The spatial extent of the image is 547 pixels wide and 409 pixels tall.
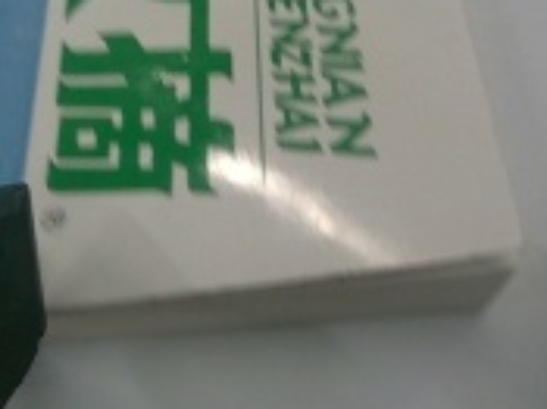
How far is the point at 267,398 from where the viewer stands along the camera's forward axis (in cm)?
10.8

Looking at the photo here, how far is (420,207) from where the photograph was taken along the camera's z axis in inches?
3.68

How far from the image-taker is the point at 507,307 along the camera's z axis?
11.0cm

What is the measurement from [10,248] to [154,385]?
0.036m

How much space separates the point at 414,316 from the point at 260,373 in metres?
0.026

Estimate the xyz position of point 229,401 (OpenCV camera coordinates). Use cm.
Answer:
(-0.7, 3.1, 10.8)

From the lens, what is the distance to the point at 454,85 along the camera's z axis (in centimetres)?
9.9

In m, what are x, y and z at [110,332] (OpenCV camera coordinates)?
(-0.022, 0.018, 0.096)

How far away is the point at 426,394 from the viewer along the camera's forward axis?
10.6 cm

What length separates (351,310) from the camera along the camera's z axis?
0.110 meters

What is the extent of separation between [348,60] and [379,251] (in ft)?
0.096

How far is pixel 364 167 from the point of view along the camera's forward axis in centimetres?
9.4

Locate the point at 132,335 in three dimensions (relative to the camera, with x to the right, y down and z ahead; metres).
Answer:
(-0.020, 0.019, 0.098)

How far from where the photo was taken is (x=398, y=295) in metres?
0.107

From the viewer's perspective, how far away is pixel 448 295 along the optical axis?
0.353 feet
